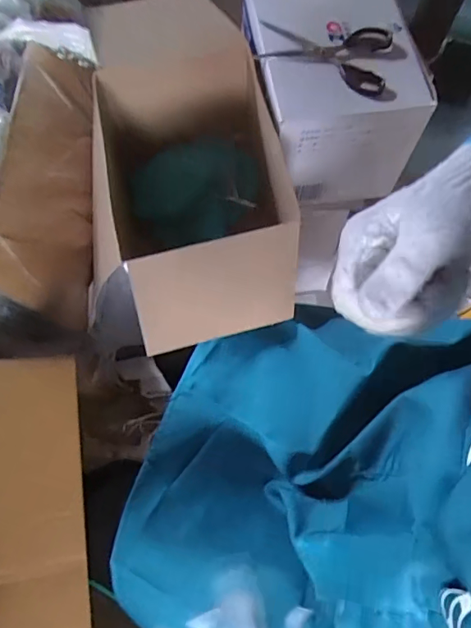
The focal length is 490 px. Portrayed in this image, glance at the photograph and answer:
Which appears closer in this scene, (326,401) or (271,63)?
(326,401)

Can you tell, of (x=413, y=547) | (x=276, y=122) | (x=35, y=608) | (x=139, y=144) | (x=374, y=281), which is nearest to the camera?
(x=374, y=281)

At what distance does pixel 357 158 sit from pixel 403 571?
1.689 ft

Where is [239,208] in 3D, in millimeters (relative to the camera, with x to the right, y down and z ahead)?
(6, -155, 716)

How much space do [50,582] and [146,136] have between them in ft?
1.763

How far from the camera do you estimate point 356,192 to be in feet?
2.410

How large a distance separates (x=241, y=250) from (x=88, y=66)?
0.997 ft

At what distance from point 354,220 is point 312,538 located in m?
0.269

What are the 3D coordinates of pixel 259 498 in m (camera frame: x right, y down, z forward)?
(0.025, 0.188, 0.494)

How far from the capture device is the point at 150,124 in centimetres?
66.3

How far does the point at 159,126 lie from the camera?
67.4 cm

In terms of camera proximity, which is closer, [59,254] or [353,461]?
[353,461]

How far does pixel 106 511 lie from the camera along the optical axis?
0.486 metres

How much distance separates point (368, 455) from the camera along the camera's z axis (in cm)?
44.5

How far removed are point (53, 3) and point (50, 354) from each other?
1.419 feet

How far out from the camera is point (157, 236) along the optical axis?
0.683 meters

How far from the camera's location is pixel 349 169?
0.680 meters

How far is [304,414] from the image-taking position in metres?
0.470

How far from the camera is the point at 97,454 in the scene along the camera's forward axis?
0.946 m

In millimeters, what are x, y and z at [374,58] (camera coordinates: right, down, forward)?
(173, -317, 610)

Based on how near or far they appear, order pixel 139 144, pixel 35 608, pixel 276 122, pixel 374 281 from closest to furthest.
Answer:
pixel 374 281 → pixel 35 608 → pixel 276 122 → pixel 139 144

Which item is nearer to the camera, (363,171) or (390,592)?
(390,592)

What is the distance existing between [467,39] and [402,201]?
0.902 m
